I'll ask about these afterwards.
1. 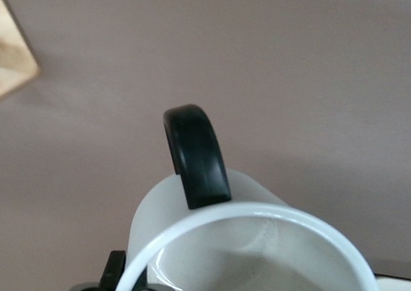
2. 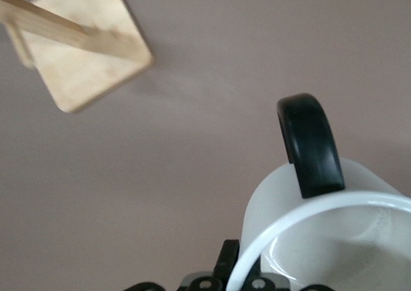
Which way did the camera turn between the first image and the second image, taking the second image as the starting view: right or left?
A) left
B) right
B
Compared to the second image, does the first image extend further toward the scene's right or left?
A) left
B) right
B
